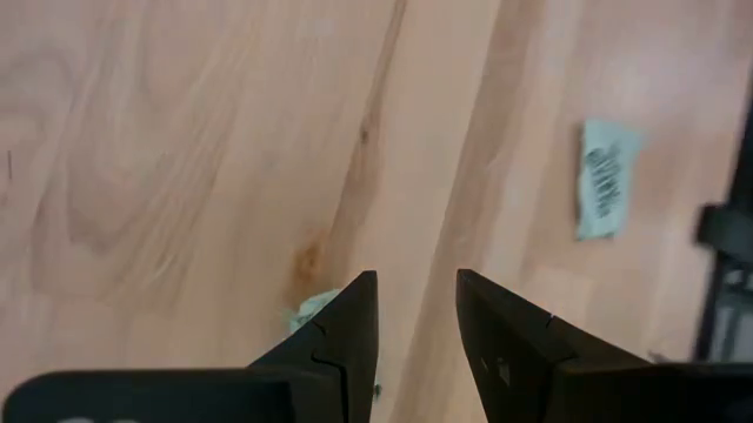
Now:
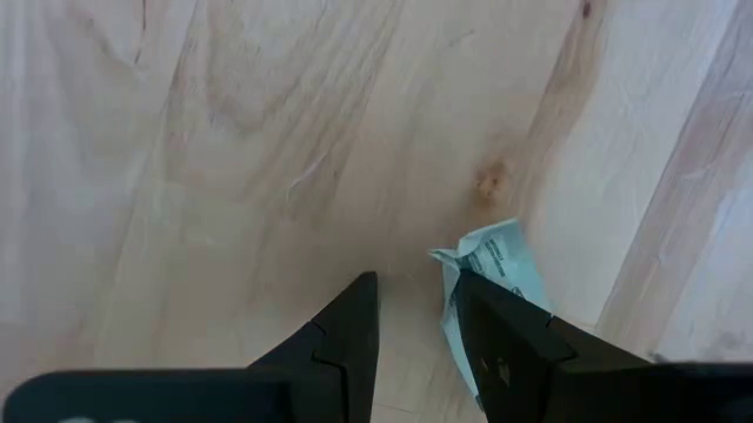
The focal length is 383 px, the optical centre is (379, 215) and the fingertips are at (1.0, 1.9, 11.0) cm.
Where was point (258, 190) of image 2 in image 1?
[117, 292]
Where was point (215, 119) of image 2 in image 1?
[77, 240]
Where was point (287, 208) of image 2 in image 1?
[144, 303]
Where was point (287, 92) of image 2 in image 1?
[139, 213]
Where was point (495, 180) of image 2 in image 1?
[312, 260]
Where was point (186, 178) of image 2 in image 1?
[51, 289]
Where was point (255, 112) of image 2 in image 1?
[112, 231]
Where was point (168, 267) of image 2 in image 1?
[37, 362]
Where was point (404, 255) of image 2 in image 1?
[247, 326]
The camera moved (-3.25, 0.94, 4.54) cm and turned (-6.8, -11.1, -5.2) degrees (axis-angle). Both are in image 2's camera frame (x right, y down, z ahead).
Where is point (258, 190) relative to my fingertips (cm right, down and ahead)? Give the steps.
Same point in image 1: (117, 292)
Lens distortion: too large to triangulate
Estimated depth ≈ 10.3 cm
Right of the camera = (x − centre x) × depth ÷ focal length = (258 − 379) × 10.3 ÷ 383 = -3.3 cm
Down from the camera = (y − centre y) × depth ÷ focal length = (190 − 215) × 10.3 ÷ 383 = -0.7 cm
Offset = (right, down, depth) − fingertips = (-3.3, -0.7, 10.3) − (1.0, 1.9, 11.0) = (-4.3, -2.6, -0.7) cm
Is that point where the fingertips would close? no
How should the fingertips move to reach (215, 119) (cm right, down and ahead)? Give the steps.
Same point in image 1: (77, 240)
Lens distortion: small
With the camera's turn undone = (77, 240) rotated by (6.8, 11.1, 5.2) degrees = (183, 173)
Disparity in y = 173 − 119 = 54 px
Pixels from centre = 173 − 215 = -42 px
Depth = (focal length × move down − pixels from centre × move ahead) ÷ disparity = (383 × 0.94 − (-42) × 4.54) ÷ 54 = (360.02 − (-190.68)) ÷ 54 = 550.7 ÷ 54 = 10.2 cm
Right of the camera = (x − centre x) × depth ÷ focal length = (215 − 379) × 10.2 ÷ 383 = -4.4 cm
Down from the camera = (y − centre y) × depth ÷ focal length = (119 − 215) × 10.2 ÷ 383 = -2.6 cm
Offset = (right, down, depth) − fingertips = (-4.4, -2.6, 10.2) − (1.0, 1.9, 11.0) = (-5.4, -4.5, -0.8) cm
Is that point where the fingertips would close? no
